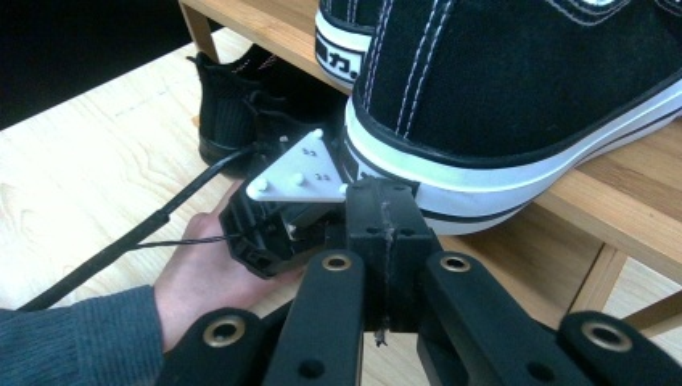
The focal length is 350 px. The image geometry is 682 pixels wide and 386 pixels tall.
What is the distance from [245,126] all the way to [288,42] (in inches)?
5.71

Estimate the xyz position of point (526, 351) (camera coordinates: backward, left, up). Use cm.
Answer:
(-5.1, -2.8, -2.3)

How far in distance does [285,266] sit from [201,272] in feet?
0.202

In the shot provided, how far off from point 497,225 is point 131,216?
1.231 ft

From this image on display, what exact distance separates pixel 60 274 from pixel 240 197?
226 mm

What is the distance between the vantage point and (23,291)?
12.44 inches

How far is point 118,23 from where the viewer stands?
0.576 m

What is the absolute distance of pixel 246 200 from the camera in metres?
0.234

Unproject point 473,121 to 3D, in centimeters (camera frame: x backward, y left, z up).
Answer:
(-11.8, -4.6, 2.4)

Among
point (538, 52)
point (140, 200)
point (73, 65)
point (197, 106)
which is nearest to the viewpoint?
point (538, 52)

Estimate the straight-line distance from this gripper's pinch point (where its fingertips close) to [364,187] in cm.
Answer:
1.1

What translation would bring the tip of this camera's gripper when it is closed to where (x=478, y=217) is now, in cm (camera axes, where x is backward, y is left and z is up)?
(-3.0, -4.8, -0.2)

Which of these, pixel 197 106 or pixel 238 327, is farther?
pixel 197 106

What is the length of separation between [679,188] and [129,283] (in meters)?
0.387

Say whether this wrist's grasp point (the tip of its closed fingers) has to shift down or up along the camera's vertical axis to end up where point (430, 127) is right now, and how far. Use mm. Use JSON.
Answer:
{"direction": "up", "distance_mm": 32}

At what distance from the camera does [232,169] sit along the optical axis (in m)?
0.354

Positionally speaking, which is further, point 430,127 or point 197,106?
point 197,106

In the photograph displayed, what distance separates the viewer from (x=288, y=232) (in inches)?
9.31

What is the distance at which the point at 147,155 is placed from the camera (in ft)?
1.355

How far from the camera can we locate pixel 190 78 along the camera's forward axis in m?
0.501

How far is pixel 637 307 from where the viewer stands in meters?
0.301

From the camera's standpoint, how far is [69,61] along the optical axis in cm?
55.8

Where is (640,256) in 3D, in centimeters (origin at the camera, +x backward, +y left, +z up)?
(-13.1, -11.4, -2.4)

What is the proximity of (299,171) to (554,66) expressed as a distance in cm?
13.6

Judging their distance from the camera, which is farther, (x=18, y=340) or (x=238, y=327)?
(x=18, y=340)

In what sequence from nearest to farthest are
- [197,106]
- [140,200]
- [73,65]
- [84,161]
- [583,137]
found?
[583,137] → [140,200] → [84,161] → [197,106] → [73,65]

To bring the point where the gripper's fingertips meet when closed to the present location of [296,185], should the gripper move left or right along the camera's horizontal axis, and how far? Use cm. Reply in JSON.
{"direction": "left", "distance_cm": 3.3}
